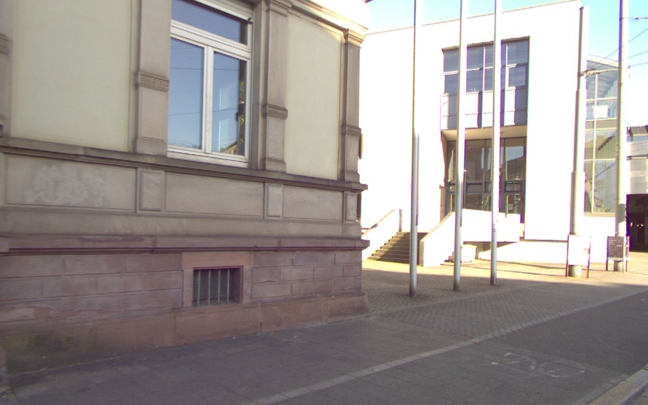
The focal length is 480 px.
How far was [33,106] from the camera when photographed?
433cm

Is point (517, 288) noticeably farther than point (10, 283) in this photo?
Yes

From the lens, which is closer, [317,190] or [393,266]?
[317,190]

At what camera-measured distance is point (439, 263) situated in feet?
58.7

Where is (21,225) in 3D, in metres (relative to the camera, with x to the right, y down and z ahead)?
(-2.76, 0.20, 4.09)

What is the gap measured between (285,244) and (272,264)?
12.3 inches

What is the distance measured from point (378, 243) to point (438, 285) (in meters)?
8.24

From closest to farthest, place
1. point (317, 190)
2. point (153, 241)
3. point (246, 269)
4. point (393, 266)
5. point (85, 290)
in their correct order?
point (85, 290), point (153, 241), point (246, 269), point (317, 190), point (393, 266)

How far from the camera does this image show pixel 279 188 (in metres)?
6.52

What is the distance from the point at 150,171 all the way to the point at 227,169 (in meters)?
1.02

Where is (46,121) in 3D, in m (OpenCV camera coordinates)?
(-2.69, -0.76, 4.42)

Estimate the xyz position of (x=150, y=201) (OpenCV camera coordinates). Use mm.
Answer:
(-1895, -13, 5060)

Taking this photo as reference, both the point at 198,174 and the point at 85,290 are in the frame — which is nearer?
the point at 85,290

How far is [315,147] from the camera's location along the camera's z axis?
723cm

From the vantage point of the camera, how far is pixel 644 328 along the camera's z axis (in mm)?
7714

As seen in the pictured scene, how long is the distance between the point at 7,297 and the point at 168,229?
1.74 metres

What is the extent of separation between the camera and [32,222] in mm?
4156

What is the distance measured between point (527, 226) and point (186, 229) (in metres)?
21.1

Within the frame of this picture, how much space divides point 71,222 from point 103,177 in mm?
568

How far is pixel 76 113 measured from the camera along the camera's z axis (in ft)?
15.2

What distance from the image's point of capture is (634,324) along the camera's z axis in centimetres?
804

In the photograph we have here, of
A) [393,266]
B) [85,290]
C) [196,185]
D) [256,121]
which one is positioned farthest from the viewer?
[393,266]

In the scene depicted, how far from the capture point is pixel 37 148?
166 inches
